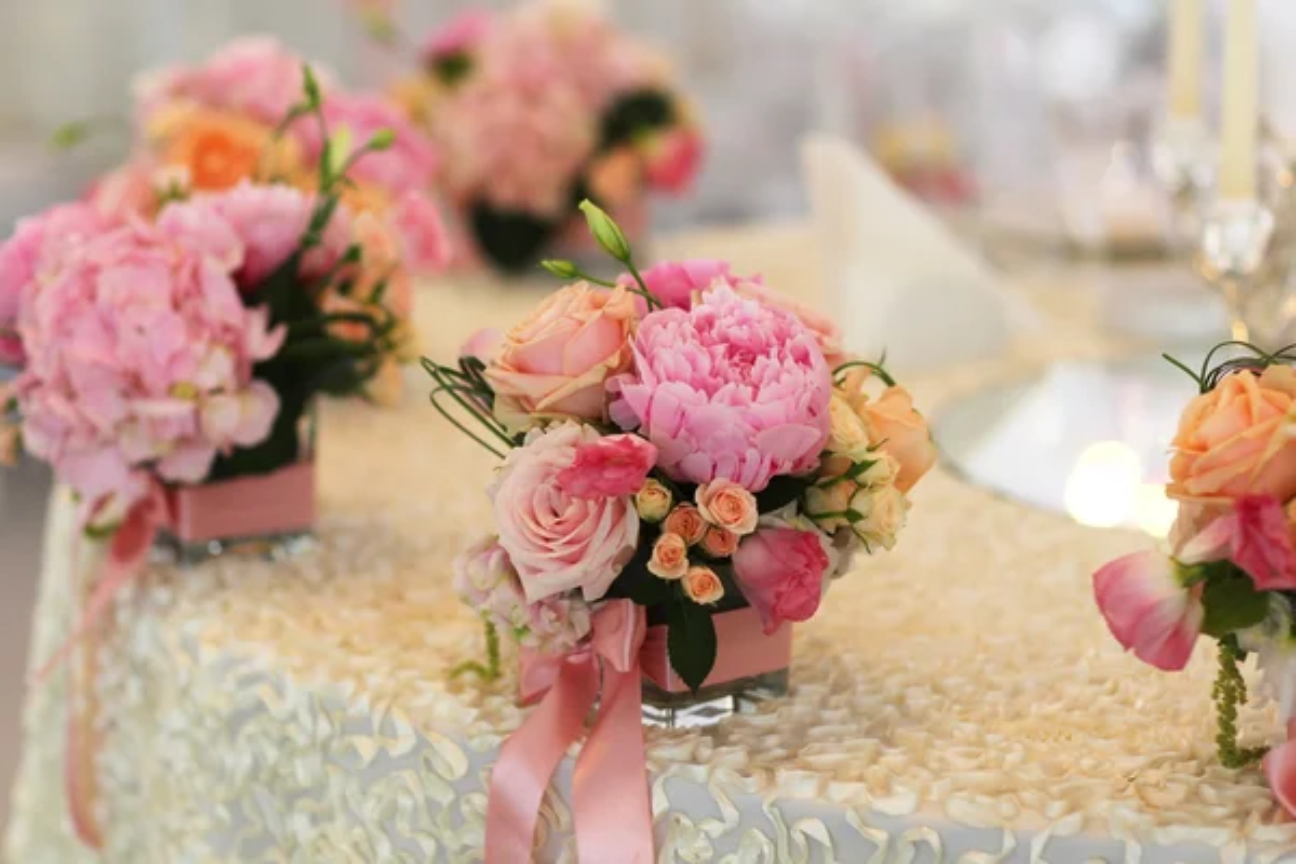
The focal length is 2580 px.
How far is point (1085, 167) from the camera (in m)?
2.20
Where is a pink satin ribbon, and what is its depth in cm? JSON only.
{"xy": [87, 638], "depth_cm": 152.9}
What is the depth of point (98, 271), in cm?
139.8
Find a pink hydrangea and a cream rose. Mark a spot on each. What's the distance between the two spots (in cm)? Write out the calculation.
Pink hydrangea: pixel (143, 361), depth ≈ 138.8 cm
Cream rose: pixel (560, 519), depth ≈ 117.7 cm
Offset in the image plane ≈ 24.4 cm
Depth offset = 138.8 - 117.7 = 21.1 cm
Distance = sqrt(offset in the image plane^2 + depth offset^2) = sqrt(24.4^2 + 21.1^2) = 32.3 cm
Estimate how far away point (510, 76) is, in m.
2.21
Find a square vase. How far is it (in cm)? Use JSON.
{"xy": [243, 517], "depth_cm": 149.0}
